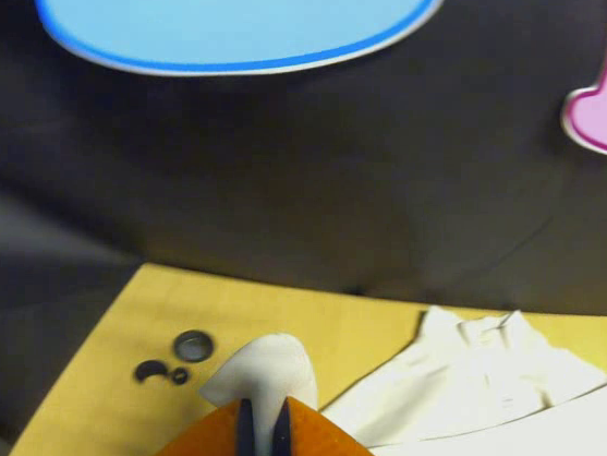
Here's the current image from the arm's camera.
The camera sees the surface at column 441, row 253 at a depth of 35.8 centimeters.
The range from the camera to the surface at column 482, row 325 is 42.8 centimeters.
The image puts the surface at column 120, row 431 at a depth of 27.2 centimeters.
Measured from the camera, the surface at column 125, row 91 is 23.7 centimeters away.
